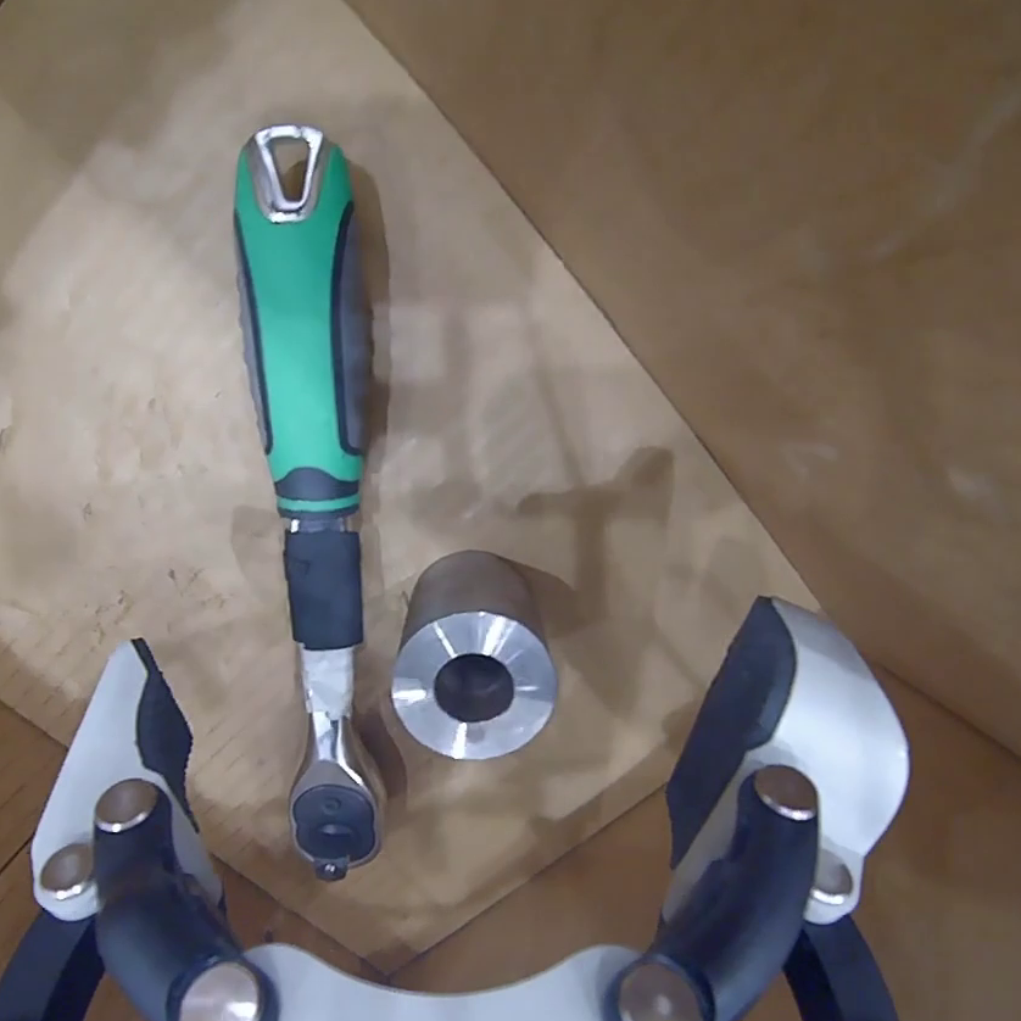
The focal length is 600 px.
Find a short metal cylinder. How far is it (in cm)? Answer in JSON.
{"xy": [472, 690], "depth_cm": 14.9}
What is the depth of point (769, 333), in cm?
9.6
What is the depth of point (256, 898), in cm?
22.0
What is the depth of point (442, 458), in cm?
16.7
